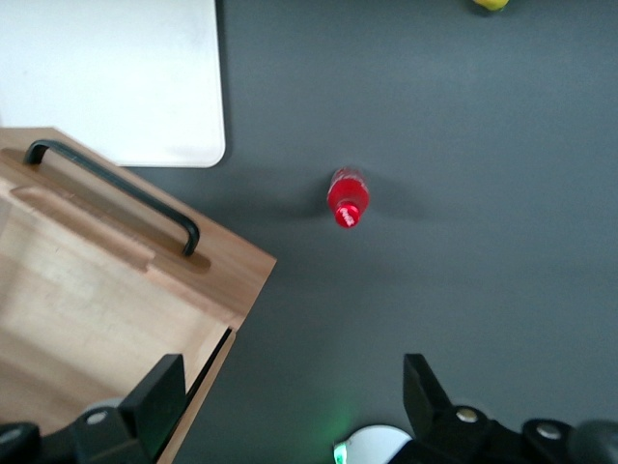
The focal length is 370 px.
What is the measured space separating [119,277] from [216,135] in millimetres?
269

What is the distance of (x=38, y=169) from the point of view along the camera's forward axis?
0.313 meters

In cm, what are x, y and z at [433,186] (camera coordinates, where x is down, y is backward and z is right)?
(-7.1, -56.9, 18.3)

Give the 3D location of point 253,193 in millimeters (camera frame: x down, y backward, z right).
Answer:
(-62, -596, -96)

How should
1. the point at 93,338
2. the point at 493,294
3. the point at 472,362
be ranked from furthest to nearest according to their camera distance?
the point at 472,362, the point at 493,294, the point at 93,338

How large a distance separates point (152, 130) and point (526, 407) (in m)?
0.812

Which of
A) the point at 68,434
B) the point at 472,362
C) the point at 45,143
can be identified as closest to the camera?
the point at 68,434

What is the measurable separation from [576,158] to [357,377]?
19.96 inches

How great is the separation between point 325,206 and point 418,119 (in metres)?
0.189

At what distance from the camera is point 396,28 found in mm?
506

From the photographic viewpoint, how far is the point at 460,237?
1.937ft

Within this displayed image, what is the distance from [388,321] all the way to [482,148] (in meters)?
0.319

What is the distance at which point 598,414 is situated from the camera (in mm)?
672

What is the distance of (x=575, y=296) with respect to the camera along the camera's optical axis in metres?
0.605

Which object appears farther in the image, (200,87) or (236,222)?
(236,222)

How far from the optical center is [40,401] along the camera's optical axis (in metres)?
0.452

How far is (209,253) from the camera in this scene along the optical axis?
1.214 feet

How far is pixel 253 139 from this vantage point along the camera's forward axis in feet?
1.869

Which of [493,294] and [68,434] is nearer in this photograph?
[68,434]

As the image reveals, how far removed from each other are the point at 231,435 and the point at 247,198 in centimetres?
50.2

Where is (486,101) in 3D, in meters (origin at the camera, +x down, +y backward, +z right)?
(-0.186, -0.525, 0.245)

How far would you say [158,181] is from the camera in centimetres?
60.3

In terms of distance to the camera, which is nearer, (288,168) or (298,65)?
(298,65)
